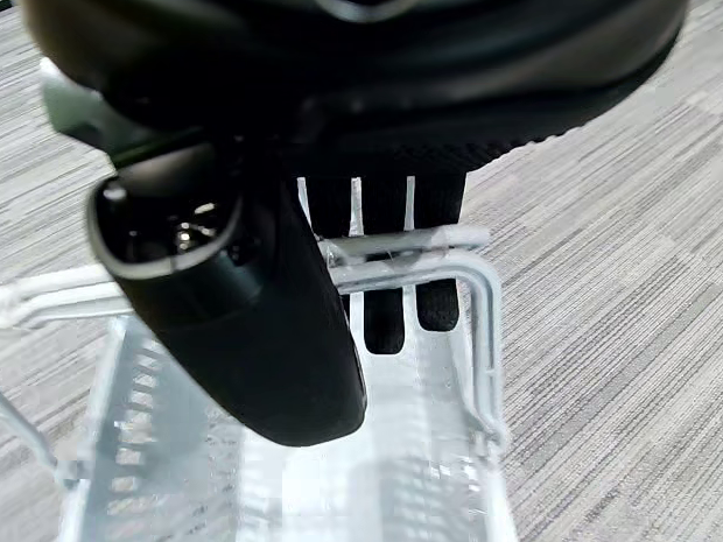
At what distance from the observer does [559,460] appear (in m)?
0.482

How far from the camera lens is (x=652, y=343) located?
576mm

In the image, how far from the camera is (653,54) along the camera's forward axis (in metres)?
0.058

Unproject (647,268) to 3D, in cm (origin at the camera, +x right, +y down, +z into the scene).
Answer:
(52.2, -0.3, 65.3)

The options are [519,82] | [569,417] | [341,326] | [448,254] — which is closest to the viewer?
[519,82]

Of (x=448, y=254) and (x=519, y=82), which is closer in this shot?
(x=519, y=82)

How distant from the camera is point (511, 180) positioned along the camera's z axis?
774mm

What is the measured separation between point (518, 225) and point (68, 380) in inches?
32.86

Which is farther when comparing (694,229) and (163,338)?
(694,229)

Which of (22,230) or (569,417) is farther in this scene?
(22,230)

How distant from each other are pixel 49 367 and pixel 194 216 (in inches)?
28.14

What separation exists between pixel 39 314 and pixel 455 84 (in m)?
0.145

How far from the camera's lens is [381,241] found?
10.2 centimetres

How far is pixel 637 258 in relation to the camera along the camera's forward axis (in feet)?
2.185

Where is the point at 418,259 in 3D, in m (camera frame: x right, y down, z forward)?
(0.016, -0.003, 0.102)

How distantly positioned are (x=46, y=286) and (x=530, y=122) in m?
0.146

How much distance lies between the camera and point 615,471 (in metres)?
0.475

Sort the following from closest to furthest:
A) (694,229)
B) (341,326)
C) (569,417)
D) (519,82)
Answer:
(519,82) < (341,326) < (569,417) < (694,229)

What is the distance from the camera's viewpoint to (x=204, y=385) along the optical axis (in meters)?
0.069

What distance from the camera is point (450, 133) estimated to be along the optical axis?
0.063 metres

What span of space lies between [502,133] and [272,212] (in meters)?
0.043

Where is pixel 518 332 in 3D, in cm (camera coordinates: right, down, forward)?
(25.9, 10.3, 58.5)

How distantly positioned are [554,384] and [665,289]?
11.53 inches
